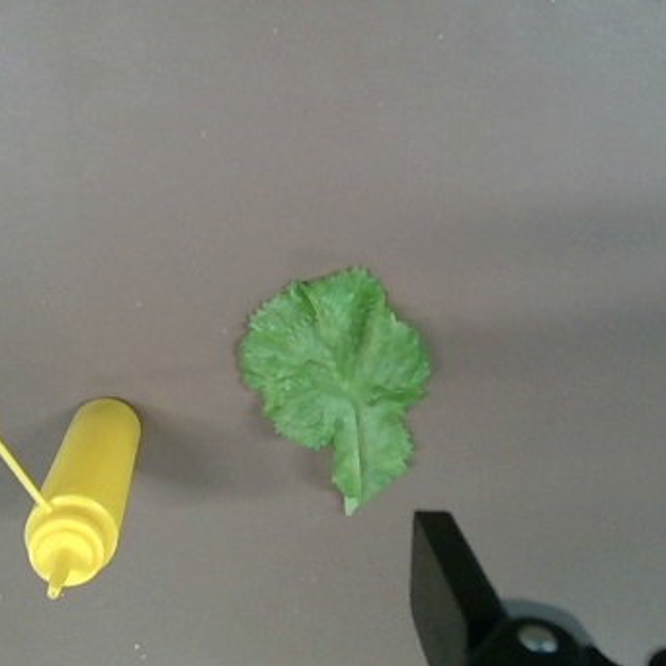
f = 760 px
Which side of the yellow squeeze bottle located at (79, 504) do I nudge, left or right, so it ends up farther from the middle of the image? right
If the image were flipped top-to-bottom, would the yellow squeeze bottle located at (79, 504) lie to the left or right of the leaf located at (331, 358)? left
